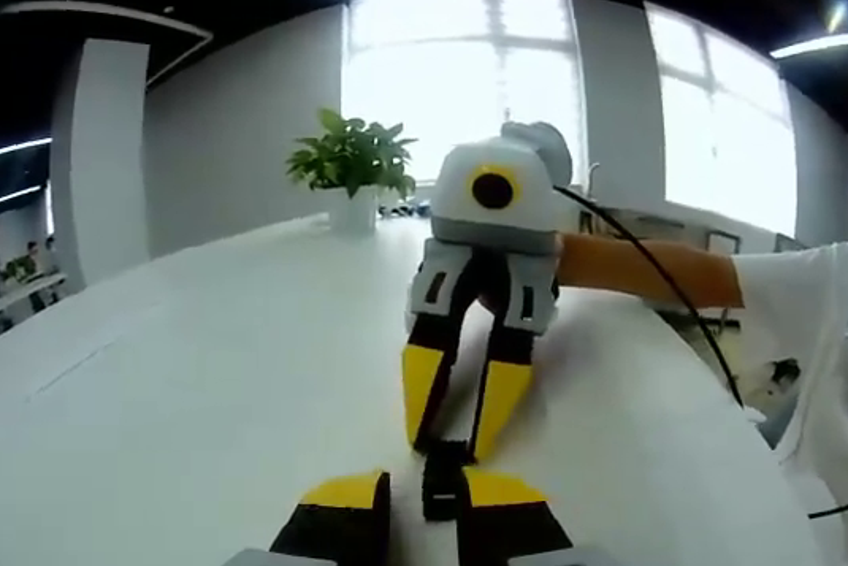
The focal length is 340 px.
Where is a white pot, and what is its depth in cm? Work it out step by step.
Position in the image: (352, 214)
Edge pixels: (328, 213), (376, 209)
Span in pixels = sqrt((376 - 328)^2 + (213 - 209)^2) = 48 px
True span ≈ 13.4 cm
Depth = focal length * true span / span in pixels = 340 * 13.4 / 48 = 94.9 cm
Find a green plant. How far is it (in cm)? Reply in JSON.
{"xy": [359, 154], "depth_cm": 81.3}
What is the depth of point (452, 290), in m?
0.189
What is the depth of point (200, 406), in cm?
18.1
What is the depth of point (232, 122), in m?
2.240
